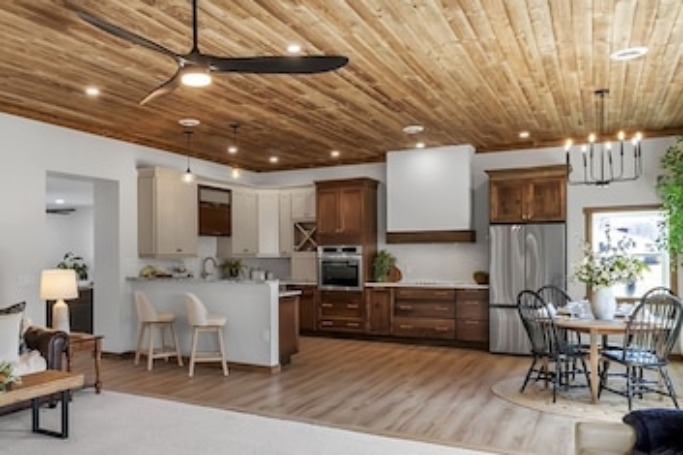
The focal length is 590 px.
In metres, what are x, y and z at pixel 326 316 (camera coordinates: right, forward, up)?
(-0.28, 9.66, -1.46)

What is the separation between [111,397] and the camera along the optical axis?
5228mm

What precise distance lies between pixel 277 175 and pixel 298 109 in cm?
441

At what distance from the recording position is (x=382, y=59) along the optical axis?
16.0 feet

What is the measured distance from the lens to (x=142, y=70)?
486 centimetres

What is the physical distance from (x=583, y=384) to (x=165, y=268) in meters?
5.46

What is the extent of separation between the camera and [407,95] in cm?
603

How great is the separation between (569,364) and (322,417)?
130 inches

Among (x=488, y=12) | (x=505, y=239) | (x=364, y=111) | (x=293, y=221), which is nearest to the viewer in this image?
(x=488, y=12)

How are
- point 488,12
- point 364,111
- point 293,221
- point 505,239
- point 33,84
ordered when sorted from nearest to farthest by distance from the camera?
point 488,12 → point 33,84 → point 364,111 → point 505,239 → point 293,221

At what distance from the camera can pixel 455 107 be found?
664 centimetres

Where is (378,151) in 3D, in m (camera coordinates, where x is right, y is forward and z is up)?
(0.51, 9.32, 1.13)

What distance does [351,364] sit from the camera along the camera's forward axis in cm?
730

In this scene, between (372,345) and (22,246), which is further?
(372,345)

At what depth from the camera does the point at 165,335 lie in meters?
7.40

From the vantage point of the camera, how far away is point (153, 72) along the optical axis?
4.92 m

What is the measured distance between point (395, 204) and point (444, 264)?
1239mm

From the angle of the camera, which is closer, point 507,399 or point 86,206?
point 507,399

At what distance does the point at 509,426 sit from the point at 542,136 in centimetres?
489

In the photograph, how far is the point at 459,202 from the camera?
897 centimetres

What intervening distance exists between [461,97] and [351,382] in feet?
10.2

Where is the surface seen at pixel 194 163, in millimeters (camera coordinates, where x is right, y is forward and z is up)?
(-2274, 8969, 972)

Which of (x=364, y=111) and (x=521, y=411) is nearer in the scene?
(x=521, y=411)
